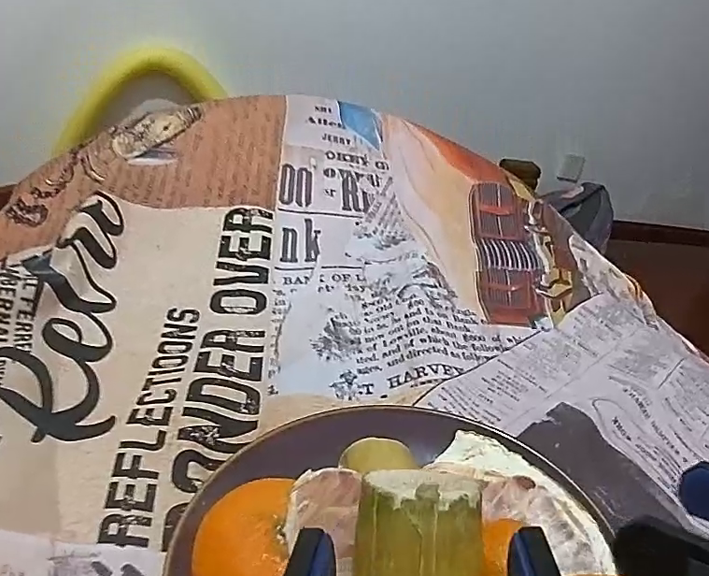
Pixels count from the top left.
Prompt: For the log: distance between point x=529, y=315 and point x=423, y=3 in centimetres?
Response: ~121.0 cm

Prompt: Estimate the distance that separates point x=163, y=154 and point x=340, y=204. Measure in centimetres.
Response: ~17.6 cm

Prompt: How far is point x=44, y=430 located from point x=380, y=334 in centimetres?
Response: ~21.6 cm

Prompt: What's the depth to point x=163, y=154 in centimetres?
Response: ~51.8 cm

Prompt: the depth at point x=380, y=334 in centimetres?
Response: ~37.5 cm

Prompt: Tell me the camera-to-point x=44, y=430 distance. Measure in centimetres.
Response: ~26.4 cm

